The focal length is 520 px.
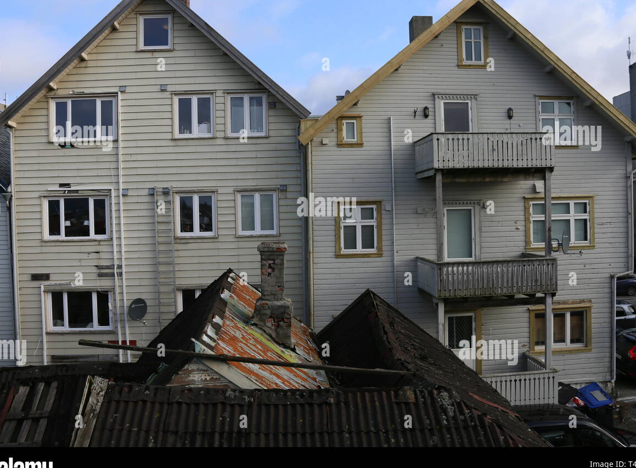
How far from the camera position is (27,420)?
5.19 m

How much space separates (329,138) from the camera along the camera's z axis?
14.9 metres

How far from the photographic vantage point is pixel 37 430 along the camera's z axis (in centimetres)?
509

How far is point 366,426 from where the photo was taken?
5666mm

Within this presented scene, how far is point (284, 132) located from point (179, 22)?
433 cm

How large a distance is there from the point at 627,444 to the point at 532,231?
6.93m

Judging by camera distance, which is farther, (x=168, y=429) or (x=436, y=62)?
(x=436, y=62)

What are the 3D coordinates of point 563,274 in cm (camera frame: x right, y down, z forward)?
(746, 124, 1563)

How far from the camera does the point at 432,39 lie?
15175mm

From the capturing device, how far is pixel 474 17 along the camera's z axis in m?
15.3

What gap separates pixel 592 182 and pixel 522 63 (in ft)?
13.7

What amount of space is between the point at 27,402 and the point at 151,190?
33.8 feet

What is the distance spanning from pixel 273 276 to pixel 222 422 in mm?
4111

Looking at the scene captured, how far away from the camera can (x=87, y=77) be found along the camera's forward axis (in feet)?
49.3

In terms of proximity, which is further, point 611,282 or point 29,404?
point 611,282

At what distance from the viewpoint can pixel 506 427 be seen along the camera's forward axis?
6.10 m

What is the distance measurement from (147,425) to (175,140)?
11.0m

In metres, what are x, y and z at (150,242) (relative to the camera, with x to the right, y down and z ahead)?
(-4.87, 0.25, 15.12)

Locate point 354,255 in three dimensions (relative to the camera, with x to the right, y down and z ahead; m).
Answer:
(1.07, 0.62, 15.08)

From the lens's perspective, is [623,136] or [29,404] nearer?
[29,404]

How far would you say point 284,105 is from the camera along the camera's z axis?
15218 millimetres
